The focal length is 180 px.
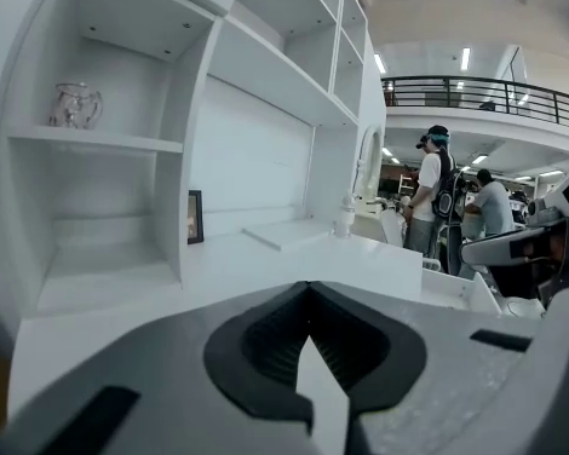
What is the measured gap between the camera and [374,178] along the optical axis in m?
1.842

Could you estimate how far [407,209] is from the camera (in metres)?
1.335

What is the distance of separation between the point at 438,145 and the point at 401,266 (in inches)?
49.50

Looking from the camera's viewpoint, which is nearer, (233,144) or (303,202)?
(233,144)

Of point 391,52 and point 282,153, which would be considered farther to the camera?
point 391,52

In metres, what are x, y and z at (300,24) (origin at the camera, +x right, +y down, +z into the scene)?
(0.040, -0.752, 0.431)

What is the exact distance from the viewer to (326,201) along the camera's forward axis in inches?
34.83

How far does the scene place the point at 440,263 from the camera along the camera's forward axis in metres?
1.023

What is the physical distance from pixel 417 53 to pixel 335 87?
14.934ft

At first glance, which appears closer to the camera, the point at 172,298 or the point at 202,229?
the point at 172,298

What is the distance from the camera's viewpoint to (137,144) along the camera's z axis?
0.204 metres

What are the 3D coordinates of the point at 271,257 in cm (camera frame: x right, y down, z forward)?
(-3.6, 8.4, 52.4)

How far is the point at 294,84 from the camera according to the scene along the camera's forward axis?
432 mm

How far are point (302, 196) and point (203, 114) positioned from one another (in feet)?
2.000

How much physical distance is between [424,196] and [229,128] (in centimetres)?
142.8

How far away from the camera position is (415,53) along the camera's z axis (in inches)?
93.87

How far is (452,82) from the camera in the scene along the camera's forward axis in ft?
7.141

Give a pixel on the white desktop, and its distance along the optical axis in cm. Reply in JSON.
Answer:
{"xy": [279, 254], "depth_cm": 54.1}
